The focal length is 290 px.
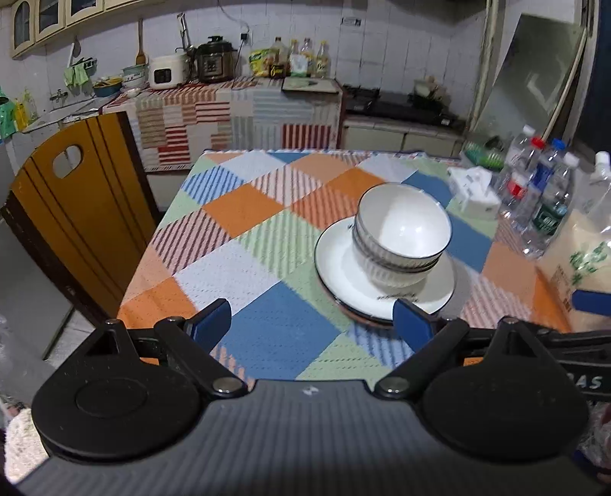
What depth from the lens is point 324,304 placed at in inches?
14.92

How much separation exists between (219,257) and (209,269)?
0.094ft

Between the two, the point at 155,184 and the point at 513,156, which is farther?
the point at 155,184

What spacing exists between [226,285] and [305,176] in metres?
0.330

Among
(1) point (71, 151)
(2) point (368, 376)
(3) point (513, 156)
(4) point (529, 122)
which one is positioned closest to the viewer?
(2) point (368, 376)

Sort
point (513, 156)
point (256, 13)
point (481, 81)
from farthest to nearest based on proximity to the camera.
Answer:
point (256, 13)
point (481, 81)
point (513, 156)

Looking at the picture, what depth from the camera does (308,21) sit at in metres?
1.292

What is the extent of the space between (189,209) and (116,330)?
47.6 centimetres

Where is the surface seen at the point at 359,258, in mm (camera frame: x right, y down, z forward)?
(60, 24, 338)

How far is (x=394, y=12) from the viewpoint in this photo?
4.072ft

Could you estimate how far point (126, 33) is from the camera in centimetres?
116.2

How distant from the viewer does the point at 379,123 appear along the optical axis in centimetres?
137.0

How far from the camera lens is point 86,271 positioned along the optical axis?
0.445m

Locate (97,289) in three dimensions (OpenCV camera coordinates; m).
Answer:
(-0.442, 0.107, 0.472)

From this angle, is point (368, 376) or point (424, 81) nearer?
point (368, 376)

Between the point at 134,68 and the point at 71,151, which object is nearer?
the point at 71,151

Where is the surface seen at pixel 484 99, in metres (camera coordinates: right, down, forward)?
(0.857, -0.680, 1.085)

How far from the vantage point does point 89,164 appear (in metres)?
0.463

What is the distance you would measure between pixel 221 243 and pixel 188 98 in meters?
1.109

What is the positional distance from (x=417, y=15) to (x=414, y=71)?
0.387 metres

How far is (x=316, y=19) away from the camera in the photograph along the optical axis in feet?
4.210

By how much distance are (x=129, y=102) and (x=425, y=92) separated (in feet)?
5.377

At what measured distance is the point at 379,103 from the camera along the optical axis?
4.490ft
